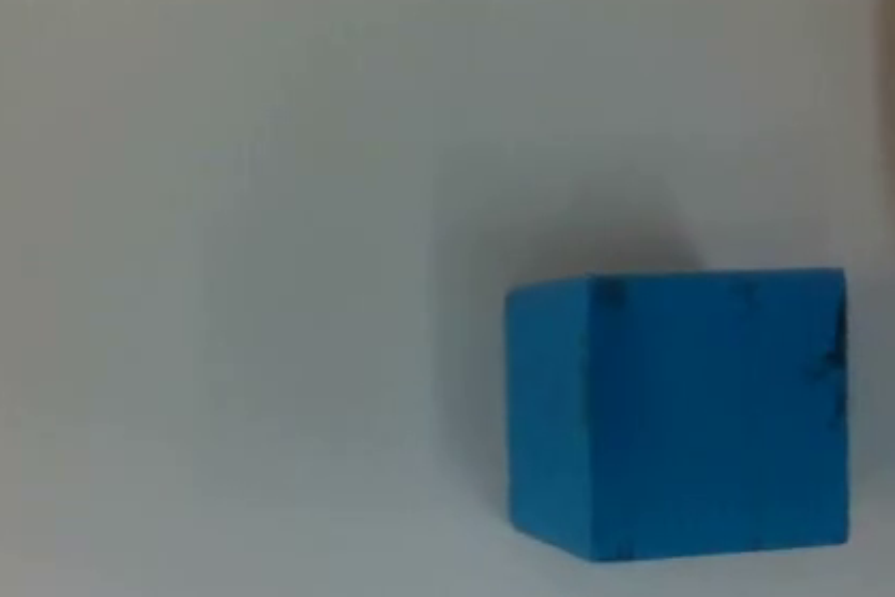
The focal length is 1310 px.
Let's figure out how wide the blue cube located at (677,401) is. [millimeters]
65
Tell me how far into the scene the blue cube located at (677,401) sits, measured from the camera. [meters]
0.226
